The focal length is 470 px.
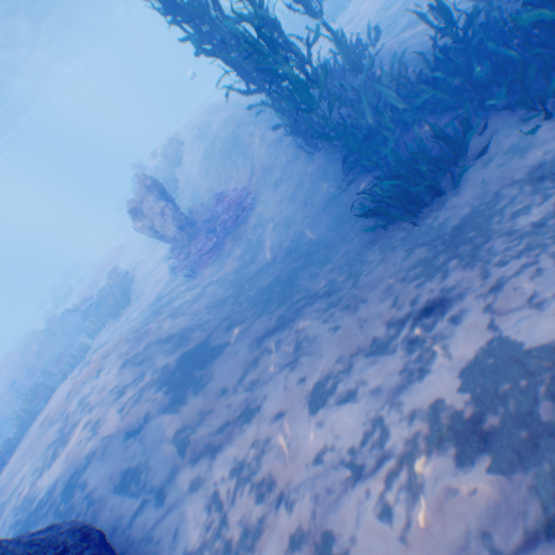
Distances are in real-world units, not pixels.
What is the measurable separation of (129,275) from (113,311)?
2754mm

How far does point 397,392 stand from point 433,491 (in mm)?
976

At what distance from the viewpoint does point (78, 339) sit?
22403mm

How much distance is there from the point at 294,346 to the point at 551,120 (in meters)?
4.57

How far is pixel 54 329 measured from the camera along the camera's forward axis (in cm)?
2324

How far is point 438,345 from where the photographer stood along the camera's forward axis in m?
4.22

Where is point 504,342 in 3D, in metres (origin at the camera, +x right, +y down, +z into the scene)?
(1.78, 0.50, 3.65)

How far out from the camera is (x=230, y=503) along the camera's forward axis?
5.00 m

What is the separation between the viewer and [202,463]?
18.6 ft

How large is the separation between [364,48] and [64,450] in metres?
10.8

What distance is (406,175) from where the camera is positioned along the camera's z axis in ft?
23.3

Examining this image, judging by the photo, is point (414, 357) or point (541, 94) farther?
point (541, 94)

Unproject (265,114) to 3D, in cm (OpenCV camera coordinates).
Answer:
(-38, -515, 1429)

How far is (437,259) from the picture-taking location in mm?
5529

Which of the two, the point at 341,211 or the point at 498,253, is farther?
the point at 341,211

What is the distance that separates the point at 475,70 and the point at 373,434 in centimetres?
629

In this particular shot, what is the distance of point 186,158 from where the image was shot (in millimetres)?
20814

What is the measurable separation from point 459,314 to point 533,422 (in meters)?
1.44

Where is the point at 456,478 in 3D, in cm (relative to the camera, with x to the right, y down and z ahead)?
(121, 134, 324)

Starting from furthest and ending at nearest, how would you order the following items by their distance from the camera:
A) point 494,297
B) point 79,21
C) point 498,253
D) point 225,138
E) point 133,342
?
point 79,21, point 225,138, point 133,342, point 498,253, point 494,297

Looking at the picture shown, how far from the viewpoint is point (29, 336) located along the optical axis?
75.3 ft

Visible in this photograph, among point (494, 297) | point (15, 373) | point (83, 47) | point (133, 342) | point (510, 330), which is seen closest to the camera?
point (510, 330)

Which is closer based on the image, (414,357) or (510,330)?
(510,330)
